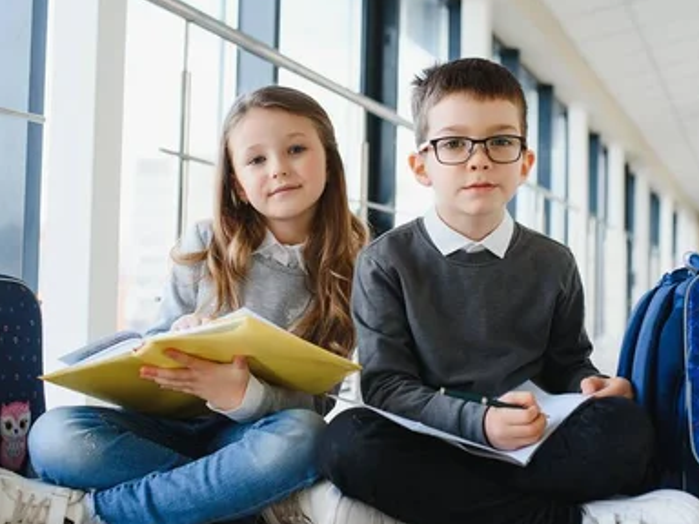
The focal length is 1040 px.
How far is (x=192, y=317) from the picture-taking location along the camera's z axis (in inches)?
52.8

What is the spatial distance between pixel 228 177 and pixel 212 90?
0.84 metres

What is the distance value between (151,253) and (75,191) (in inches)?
12.9

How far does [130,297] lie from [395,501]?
3.15 feet

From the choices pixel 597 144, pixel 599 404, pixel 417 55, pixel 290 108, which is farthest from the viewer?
pixel 597 144

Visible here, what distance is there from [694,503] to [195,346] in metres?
0.56

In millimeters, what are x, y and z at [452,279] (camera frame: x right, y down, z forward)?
(127, 21, 1287)

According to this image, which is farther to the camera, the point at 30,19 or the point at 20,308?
the point at 30,19

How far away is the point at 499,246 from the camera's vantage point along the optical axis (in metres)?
1.31

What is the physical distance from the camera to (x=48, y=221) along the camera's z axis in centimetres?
170

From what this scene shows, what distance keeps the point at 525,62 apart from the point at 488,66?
162 inches

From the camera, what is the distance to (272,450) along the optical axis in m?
1.22

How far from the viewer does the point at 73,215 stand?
1683 millimetres

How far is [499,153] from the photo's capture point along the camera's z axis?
4.27ft

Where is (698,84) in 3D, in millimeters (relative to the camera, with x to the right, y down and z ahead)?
(2228, -1134, 6616)

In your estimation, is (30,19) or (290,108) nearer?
(290,108)

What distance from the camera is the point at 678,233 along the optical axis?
1358cm

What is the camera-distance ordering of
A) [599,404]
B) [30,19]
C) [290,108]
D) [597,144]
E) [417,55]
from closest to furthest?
1. [599,404]
2. [290,108]
3. [30,19]
4. [417,55]
5. [597,144]

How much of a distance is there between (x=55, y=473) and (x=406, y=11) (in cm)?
304

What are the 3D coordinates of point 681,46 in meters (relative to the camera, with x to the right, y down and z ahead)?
(1.80, -1.17, 5.61)

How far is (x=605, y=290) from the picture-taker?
7505 millimetres

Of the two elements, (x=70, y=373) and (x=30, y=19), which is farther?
(x=30, y=19)

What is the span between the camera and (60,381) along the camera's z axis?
1.19 m
